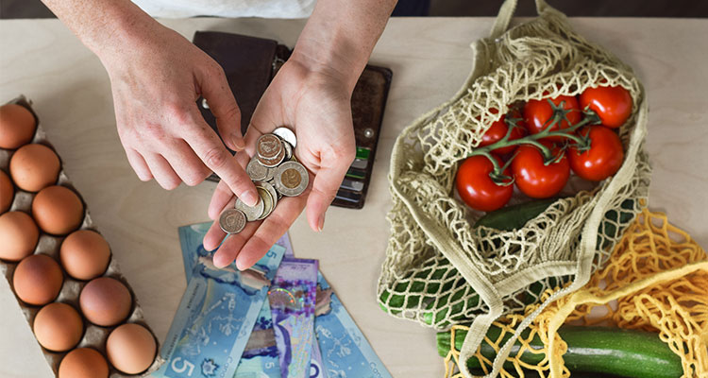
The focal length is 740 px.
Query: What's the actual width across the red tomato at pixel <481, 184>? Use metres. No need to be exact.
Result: approximately 0.05 m
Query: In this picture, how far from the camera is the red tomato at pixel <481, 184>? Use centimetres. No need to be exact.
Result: approximately 64 cm
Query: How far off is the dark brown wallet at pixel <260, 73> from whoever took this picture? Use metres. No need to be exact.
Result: approximately 0.66 m
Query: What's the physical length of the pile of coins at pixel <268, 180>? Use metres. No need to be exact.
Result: approximately 0.09 m
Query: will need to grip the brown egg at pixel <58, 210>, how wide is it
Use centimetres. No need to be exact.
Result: approximately 4 cm
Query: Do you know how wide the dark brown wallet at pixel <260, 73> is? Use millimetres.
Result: approximately 188 mm
